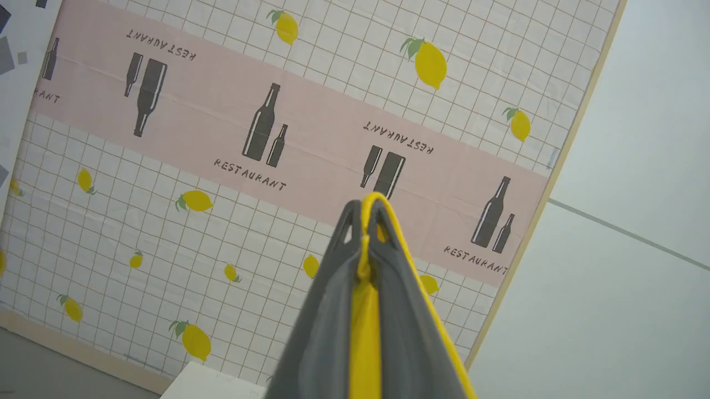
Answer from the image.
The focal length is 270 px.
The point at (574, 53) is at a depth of 61.5 centimetres.
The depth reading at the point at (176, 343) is 67.7 centimetres.
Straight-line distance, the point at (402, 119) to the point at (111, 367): 100.0 centimetres.
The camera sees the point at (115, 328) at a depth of 67.3 centimetres.
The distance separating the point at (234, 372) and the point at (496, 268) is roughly 72.7 centimetres.
